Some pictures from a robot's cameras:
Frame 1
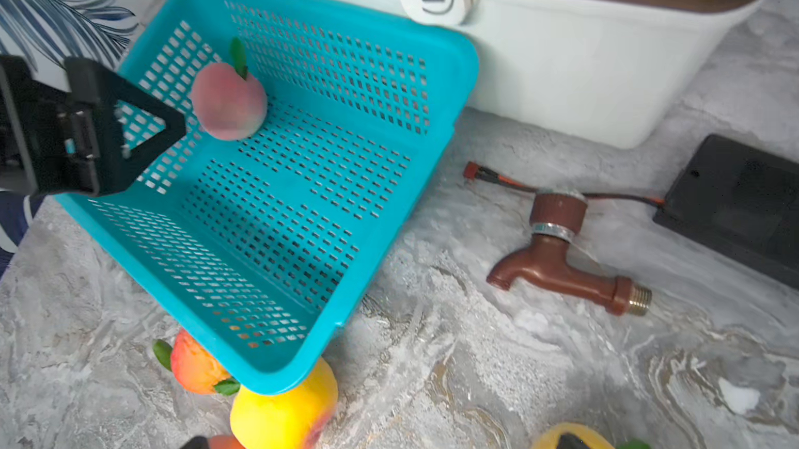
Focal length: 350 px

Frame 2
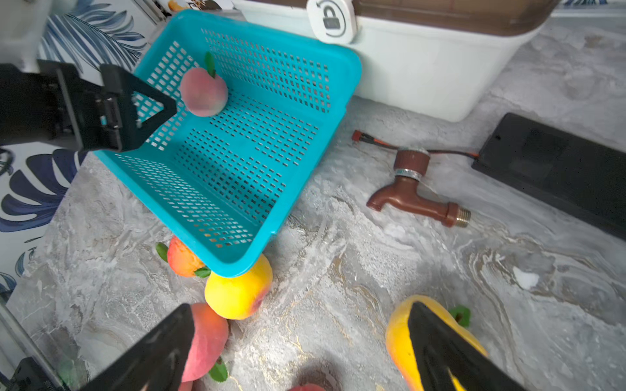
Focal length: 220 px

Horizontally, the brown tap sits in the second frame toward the right.
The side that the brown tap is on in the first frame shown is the right.
